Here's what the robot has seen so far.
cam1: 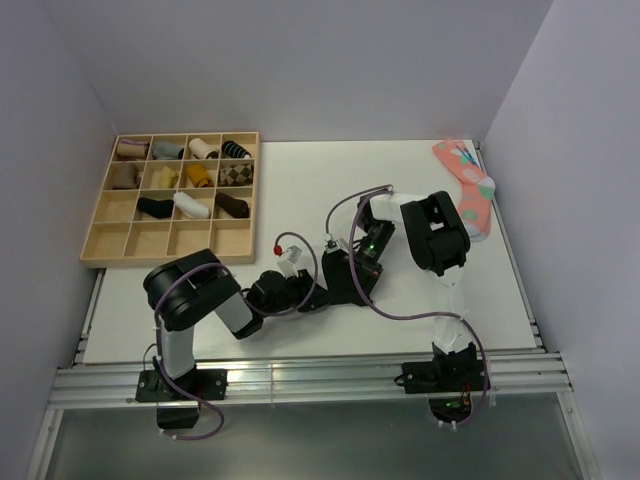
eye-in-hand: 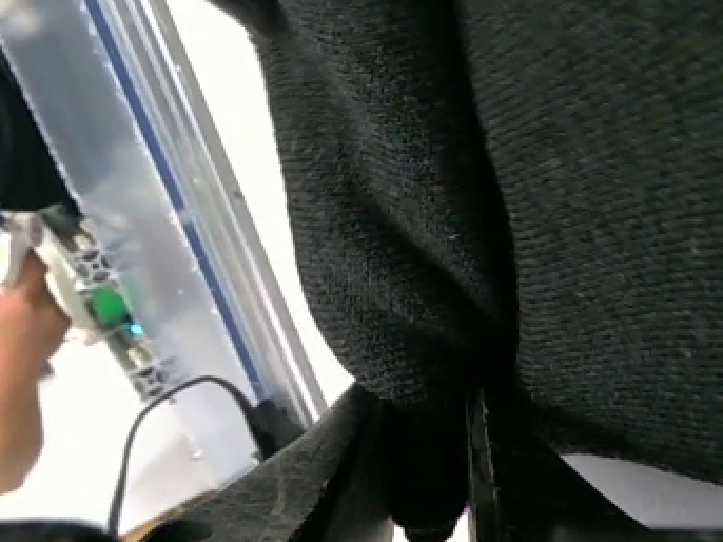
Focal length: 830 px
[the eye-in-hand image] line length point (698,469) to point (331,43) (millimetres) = 68
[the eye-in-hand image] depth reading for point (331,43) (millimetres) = 105
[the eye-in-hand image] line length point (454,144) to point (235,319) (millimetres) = 251
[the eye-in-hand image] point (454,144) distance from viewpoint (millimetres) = 105
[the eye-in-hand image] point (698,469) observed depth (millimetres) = 93
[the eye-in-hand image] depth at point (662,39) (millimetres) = 75
